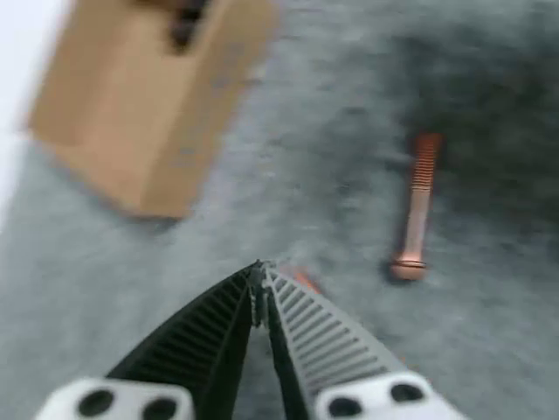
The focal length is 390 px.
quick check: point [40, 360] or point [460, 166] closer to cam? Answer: point [460, 166]
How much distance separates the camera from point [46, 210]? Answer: 14in
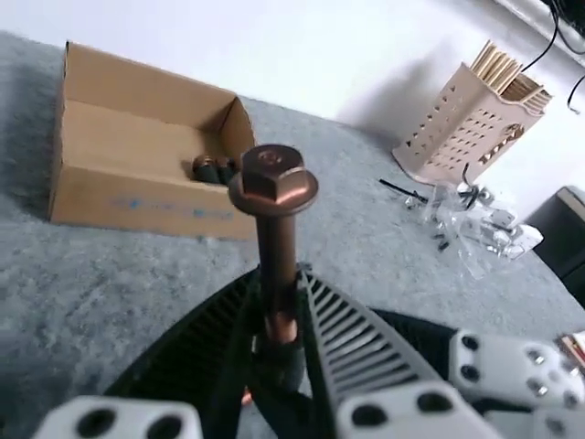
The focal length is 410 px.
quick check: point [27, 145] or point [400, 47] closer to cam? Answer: point [27, 145]
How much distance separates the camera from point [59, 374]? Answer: 8in
